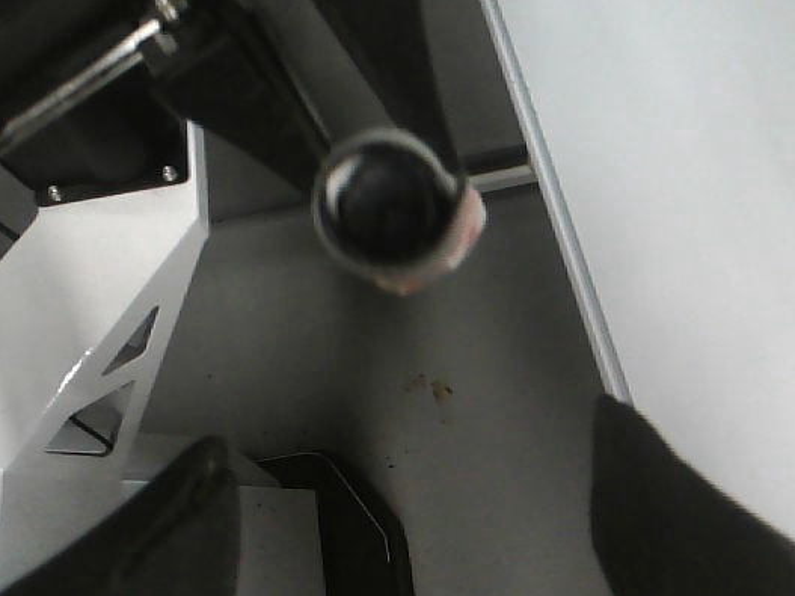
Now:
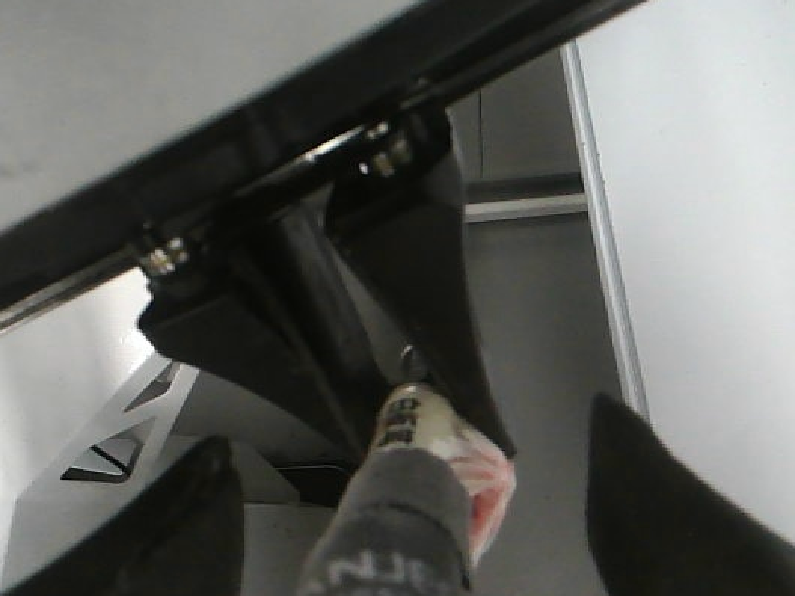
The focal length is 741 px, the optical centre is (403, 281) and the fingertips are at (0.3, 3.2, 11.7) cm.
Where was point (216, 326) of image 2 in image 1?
[218, 74]
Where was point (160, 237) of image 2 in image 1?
out of view
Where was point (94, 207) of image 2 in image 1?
out of view
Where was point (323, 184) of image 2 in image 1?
out of view
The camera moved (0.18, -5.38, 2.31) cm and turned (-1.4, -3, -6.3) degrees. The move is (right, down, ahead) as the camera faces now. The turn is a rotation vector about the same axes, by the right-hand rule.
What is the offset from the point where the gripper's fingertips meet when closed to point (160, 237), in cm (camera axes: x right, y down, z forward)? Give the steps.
Same point in image 1: out of view, so can't triangulate
Depth ≈ 12.0 cm
Right of the camera = (x − centre x) × depth ÷ focal length = (160 − 403) × 12.0 ÷ 741 = -3.9 cm
Down from the camera = (y − centre y) × depth ÷ focal length = (237 − 281) × 12.0 ÷ 741 = -0.7 cm
From the fingertips = (right, down, depth) − fingertips = (-3.9, -0.7, 12.0) − (0.3, 3.2, 11.7) = (-4.2, -3.9, 0.3) cm
Between the fingers? no
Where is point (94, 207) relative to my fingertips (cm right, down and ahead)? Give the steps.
Same point in image 1: out of view, so can't triangulate
Depth ≈ 11.3 cm
Right of the camera = (x − centre x) × depth ÷ focal length = (94 − 403) × 11.3 ÷ 741 = -4.7 cm
Down from the camera = (y − centre y) × depth ÷ focal length = (207 − 281) × 11.3 ÷ 741 = -1.1 cm
From the fingertips = (right, down, depth) − fingertips = (-4.7, -1.1, 11.3) − (0.3, 3.2, 11.7) = (-5.0, -4.3, -0.4) cm
Between the fingers? no
